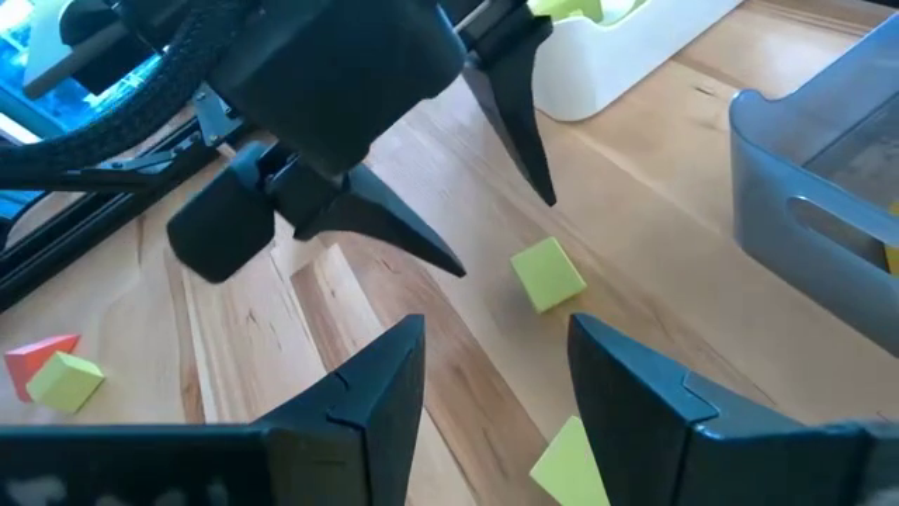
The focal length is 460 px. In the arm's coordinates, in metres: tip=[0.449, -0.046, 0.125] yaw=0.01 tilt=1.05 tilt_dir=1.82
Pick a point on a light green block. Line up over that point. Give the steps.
Light green block: at (551, 279)
Spot straight below the gripper: (593, 455)
Gap right in the image ≈ -0.007 m
Gap up in the image ≈ 0.095 m
Image right, in the arm's axes = (cos(yaw), sin(yaw)) = (cos(0.01), sin(0.01)) = (1.000, 0.010)
Image up, in the arm's axes = (-sin(yaw), cos(yaw)) = (-0.010, 1.000)
Move = gap right * image right + gap up * image up = -0.007 * (1.000, 0.010) + 0.095 * (-0.010, 1.000) = (-0.008, 0.095) m
Target = tip + move = (0.449, -0.046) + (-0.008, 0.095) = (0.441, 0.049) m
Distance to move = sqrt((-0.008)^2 + 0.095^2) = 0.095 m
Lined up before the move (within 0.02 m)? 0.095 >= 0.02, so no
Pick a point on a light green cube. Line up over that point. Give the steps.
Light green cube: at (66, 380)
Spot straight below the gripper: (593, 455)
Gap right in the image ≈ -0.372 m
Gap up in the image ≈ 0.076 m
Image right, in the arm's axes = (cos(yaw), sin(yaw)) = (cos(0.01), sin(0.01)) = (1.000, 0.010)
Image up, in the arm's axes = (-sin(yaw), cos(yaw)) = (-0.010, 1.000)
Move = gap right * image right + gap up * image up = -0.372 * (1.000, 0.010) + 0.076 * (-0.010, 1.000) = (-0.373, 0.072) m
Target = tip + move = (0.449, -0.046) + (-0.373, 0.072) = (0.076, 0.026) m
Distance to move = sqrt((-0.373)^2 + 0.072^2) = 0.380 m
Lined up before the move (within 0.02 m)? 0.380 >= 0.02, so no
